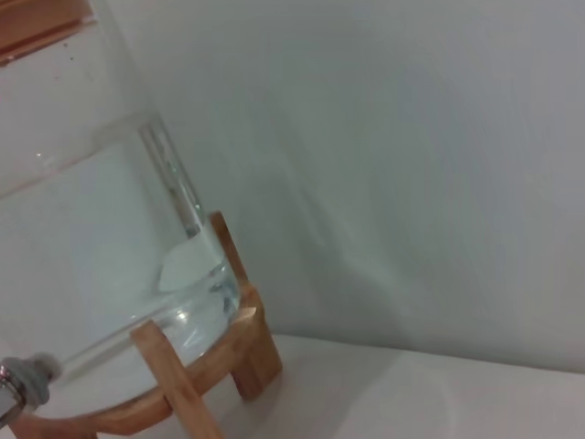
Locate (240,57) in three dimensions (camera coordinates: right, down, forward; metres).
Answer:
(-0.036, -0.112, 0.467)

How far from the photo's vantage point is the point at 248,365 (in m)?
0.516

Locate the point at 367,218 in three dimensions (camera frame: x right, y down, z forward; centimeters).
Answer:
(5.2, 0.0, 47.1)

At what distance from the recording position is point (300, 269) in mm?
544

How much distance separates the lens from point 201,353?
14.86 inches

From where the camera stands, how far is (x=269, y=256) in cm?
56.1

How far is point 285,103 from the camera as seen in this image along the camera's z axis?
46.4 centimetres

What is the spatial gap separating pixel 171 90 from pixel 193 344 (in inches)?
9.27

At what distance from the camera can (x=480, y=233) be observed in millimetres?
418

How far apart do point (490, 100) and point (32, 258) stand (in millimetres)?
258

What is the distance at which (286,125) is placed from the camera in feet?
1.552

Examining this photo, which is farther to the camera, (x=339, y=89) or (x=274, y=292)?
(x=274, y=292)

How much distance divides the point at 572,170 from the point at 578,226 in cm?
3.5

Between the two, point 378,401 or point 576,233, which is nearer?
point 576,233

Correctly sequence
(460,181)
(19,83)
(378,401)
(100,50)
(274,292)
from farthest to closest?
(274,292) > (378,401) > (460,181) > (100,50) > (19,83)

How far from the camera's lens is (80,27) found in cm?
35.4

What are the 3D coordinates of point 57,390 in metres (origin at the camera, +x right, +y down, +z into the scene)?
(-0.133, 0.097, 0.381)

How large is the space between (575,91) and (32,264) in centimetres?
29.0

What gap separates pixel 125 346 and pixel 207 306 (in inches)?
1.98

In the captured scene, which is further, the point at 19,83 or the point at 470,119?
the point at 470,119

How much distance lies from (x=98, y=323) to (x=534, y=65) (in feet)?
0.873

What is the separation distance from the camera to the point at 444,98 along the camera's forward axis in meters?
0.387

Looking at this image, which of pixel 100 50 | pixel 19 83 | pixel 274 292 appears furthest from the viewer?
pixel 274 292
